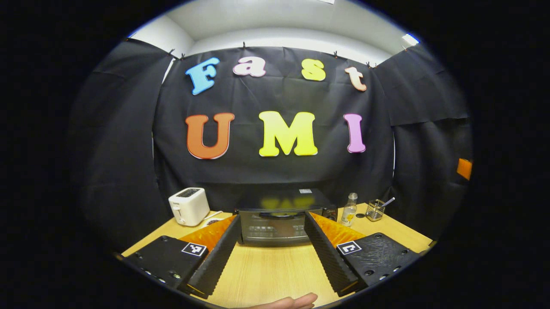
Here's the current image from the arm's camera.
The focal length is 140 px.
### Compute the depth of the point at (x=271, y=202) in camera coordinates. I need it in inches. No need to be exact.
17

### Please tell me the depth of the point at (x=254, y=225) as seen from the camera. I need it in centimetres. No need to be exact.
37

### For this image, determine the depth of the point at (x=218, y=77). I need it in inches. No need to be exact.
28

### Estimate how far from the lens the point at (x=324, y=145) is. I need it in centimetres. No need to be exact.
75

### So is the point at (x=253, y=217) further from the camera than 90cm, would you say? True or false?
false

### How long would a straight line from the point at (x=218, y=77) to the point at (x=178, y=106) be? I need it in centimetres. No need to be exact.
34

